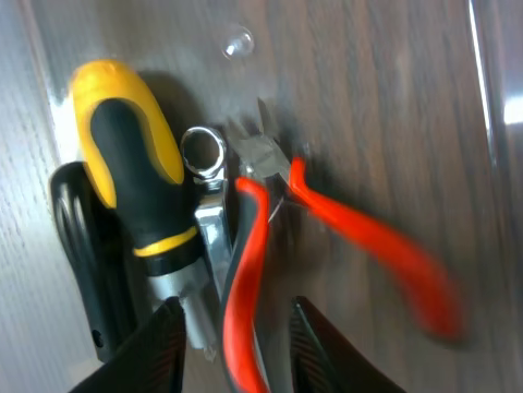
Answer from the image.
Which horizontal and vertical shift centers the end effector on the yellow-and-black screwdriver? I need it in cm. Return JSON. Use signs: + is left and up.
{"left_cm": 3.3, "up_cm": 3.4}

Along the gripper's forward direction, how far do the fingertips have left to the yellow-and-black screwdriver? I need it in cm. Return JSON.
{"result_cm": 3.6}

